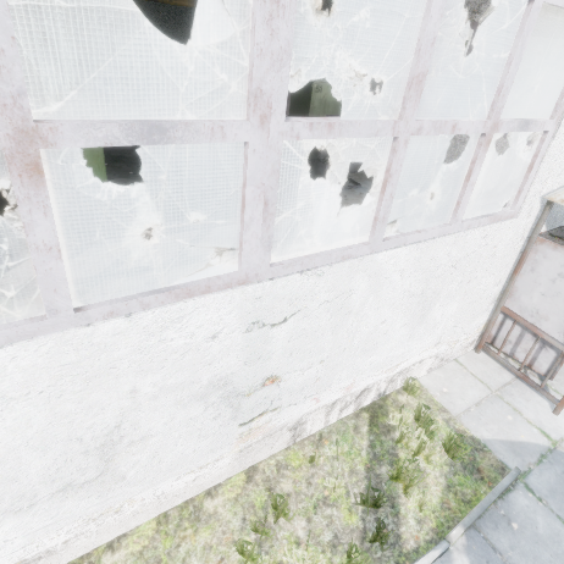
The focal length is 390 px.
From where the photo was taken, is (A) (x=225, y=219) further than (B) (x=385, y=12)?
No

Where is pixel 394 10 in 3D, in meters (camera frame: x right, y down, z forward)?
(3.60, -8.63, 11.57)

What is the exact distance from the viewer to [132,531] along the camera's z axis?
13.9 ft

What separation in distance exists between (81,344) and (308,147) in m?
11.1

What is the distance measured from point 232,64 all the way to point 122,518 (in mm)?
15860

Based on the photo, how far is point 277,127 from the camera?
259cm

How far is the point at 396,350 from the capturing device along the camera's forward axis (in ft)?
17.4

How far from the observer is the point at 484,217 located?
4690 mm

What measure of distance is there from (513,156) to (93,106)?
9.97 m

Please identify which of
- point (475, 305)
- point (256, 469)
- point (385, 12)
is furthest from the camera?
point (385, 12)

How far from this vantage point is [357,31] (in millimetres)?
8969

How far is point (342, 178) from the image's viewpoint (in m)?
13.3

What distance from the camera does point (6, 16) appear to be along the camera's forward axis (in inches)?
65.8

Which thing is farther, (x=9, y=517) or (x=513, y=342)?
(x=513, y=342)

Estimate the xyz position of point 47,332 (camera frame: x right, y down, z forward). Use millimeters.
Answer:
(-1468, 306, 2601)

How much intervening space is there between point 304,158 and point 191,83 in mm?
4352

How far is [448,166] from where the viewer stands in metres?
11.3

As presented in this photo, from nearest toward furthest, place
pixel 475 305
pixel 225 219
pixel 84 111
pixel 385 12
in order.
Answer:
pixel 475 305, pixel 84 111, pixel 225 219, pixel 385 12

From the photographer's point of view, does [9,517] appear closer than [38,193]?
No

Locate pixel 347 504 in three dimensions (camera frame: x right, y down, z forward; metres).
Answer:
(0.76, 2.51, 4.59)

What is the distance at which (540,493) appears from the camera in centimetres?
485

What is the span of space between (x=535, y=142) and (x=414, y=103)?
2.56m

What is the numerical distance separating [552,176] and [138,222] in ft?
26.9
